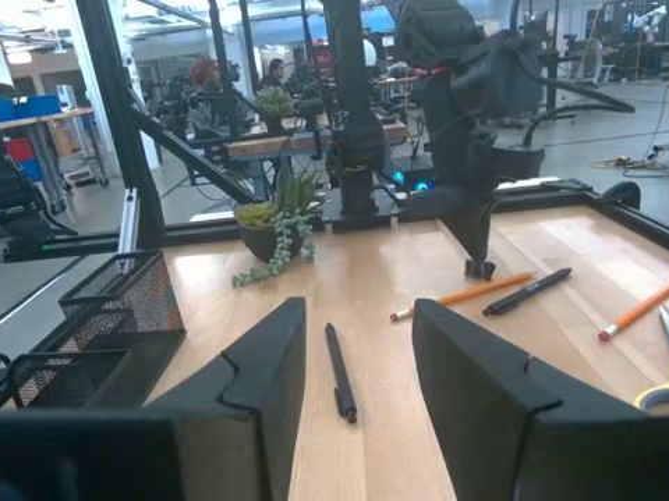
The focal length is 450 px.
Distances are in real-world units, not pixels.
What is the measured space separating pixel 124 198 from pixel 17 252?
9.57 inches

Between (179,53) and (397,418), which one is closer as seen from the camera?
(397,418)

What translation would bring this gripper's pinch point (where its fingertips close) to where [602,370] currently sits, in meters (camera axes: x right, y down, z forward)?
(0.204, 0.077, 0.252)

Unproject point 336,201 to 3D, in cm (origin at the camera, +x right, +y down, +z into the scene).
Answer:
(0.3, -8.7, 79.7)

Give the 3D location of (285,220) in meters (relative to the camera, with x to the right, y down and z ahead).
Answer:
(-0.069, -0.041, 0.624)

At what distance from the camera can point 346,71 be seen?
0.665 metres

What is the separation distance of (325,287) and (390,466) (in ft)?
0.935

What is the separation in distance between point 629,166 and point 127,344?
4.228 meters

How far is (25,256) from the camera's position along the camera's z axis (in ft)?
2.595

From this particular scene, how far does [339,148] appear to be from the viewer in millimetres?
704

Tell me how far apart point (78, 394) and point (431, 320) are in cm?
39.6

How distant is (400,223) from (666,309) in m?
0.400

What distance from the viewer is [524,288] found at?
487 millimetres

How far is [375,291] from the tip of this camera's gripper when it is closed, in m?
0.426

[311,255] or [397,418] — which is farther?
[311,255]

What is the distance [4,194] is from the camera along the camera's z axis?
2.448ft

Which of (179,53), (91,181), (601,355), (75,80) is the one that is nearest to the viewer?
(601,355)

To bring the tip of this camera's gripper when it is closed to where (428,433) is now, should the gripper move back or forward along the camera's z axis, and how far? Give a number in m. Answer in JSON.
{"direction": "forward", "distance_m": 0.210}

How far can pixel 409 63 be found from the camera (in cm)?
49.9

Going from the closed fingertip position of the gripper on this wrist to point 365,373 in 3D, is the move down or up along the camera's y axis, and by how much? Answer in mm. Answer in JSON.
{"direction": "down", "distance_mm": 87}

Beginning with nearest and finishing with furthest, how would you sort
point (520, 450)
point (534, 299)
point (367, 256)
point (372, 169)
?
point (520, 450)
point (534, 299)
point (367, 256)
point (372, 169)

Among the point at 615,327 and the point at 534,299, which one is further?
the point at 534,299

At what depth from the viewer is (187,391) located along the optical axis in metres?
0.062

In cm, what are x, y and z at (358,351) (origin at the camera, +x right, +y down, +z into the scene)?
(2.2, 9.4, 42.3)

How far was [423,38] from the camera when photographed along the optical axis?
1.541 feet

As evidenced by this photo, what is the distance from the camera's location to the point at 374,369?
395 millimetres

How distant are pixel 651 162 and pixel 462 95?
4.017 metres
